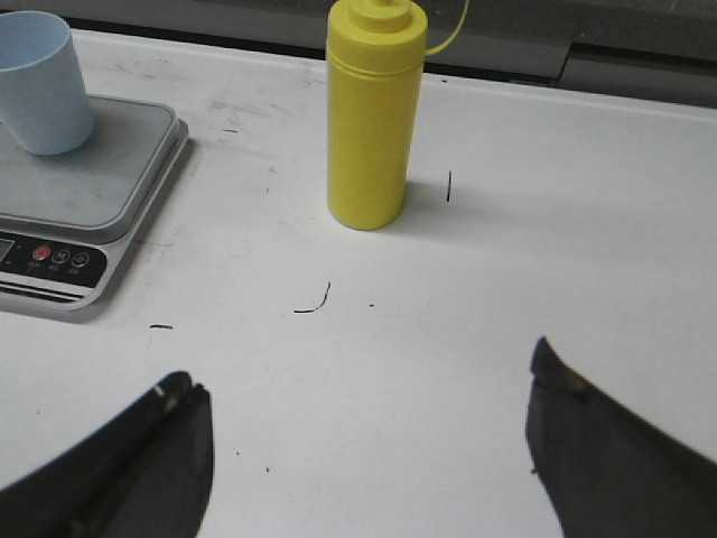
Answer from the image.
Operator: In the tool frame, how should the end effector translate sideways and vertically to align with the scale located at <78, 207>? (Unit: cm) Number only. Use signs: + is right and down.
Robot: (-20.5, +3.8)
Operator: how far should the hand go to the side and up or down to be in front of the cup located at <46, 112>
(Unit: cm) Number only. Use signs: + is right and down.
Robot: (-22.5, -2.7)
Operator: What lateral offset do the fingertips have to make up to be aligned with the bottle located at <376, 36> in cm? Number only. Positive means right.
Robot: +0.8
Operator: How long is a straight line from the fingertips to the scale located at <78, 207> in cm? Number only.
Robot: 35.7
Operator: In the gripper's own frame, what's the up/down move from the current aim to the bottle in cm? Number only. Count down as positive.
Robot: -7.7
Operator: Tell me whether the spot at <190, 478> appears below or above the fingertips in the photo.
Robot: below
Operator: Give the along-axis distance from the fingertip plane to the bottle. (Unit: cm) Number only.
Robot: 25.0
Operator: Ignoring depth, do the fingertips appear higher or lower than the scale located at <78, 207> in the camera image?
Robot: lower
